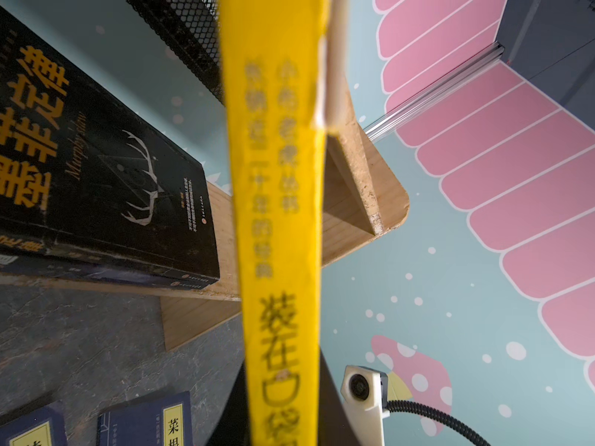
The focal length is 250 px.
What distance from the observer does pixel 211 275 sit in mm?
243

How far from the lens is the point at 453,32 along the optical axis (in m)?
0.604

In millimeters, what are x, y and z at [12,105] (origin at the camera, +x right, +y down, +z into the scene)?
(-164, -63, 132)

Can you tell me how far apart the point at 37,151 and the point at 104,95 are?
0.094m

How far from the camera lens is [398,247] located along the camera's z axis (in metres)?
0.663

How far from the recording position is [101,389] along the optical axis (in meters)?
0.331

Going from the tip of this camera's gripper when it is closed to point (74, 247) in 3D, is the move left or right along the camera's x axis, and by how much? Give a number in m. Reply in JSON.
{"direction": "left", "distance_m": 0.122}

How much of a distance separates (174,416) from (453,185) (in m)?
0.741

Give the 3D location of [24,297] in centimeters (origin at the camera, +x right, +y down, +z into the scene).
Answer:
(-34.9, 8.9, 30.1)

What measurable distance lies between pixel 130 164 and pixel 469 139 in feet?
2.511

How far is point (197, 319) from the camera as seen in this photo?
1.441 feet

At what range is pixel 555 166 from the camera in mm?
587

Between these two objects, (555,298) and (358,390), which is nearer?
(358,390)

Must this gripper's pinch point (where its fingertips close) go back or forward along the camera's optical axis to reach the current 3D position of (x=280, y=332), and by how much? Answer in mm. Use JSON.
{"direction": "back", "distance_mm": 49}

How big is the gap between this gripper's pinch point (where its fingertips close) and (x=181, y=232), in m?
0.171

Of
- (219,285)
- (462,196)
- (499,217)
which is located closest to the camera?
(219,285)

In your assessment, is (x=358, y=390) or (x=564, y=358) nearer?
(x=358, y=390)

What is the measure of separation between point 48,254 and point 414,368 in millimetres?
672

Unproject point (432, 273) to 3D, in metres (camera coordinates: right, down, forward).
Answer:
(0.321, 0.113, 0.621)

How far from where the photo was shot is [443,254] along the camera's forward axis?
62.4cm

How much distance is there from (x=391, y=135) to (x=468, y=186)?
0.242m

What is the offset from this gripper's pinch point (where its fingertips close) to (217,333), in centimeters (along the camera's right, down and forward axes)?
(-18.7, 19.8, 49.7)

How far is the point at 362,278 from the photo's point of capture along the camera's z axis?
0.677m

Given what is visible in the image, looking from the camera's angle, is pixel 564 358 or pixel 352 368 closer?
pixel 352 368

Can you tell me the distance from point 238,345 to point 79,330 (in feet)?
1.226

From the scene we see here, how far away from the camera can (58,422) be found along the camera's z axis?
268 mm

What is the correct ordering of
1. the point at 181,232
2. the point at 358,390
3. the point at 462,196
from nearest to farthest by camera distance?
the point at 181,232
the point at 358,390
the point at 462,196
